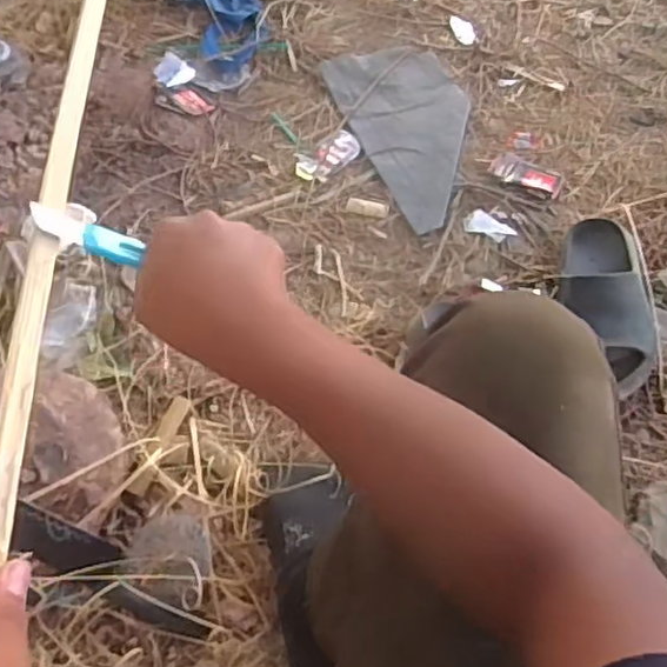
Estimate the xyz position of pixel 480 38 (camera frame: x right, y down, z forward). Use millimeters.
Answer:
(257, -516, 1223)

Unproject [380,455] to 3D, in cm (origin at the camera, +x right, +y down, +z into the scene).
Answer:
(2.5, 6.2, 39.4)

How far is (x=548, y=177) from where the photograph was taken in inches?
41.93

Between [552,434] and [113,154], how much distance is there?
89.0 cm

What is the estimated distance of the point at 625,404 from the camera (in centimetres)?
88.6

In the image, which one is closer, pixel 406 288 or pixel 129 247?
pixel 129 247

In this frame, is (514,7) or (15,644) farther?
(514,7)

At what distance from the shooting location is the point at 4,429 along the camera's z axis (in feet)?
1.339

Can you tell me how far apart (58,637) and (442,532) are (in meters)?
0.545

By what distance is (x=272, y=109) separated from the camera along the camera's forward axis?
1162 mm

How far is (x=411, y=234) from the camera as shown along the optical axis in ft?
3.399

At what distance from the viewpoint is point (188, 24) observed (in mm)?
1252

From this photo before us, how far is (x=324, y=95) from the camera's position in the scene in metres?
1.179

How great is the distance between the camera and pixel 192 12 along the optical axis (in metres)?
1.266

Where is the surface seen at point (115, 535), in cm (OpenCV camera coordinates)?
(-23.2, 21.3, 84.3)

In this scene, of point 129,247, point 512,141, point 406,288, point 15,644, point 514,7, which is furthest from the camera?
point 514,7

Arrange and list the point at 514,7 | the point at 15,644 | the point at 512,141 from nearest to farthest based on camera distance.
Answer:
1. the point at 15,644
2. the point at 512,141
3. the point at 514,7

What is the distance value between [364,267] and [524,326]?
1.933ft

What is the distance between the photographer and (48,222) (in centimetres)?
46.4

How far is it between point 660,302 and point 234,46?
80.2cm

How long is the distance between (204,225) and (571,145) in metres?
0.798

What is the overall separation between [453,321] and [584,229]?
622mm

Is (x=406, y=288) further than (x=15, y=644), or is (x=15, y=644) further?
(x=406, y=288)
